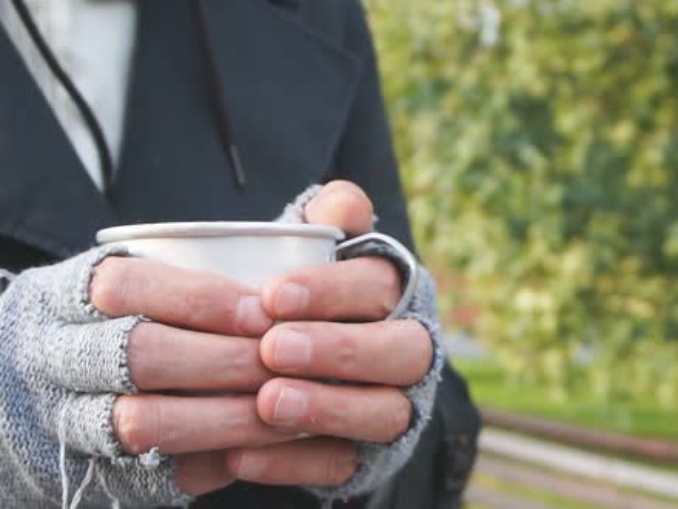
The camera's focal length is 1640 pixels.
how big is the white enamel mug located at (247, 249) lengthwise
11.3 cm

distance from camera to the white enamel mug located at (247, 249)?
58.0 cm

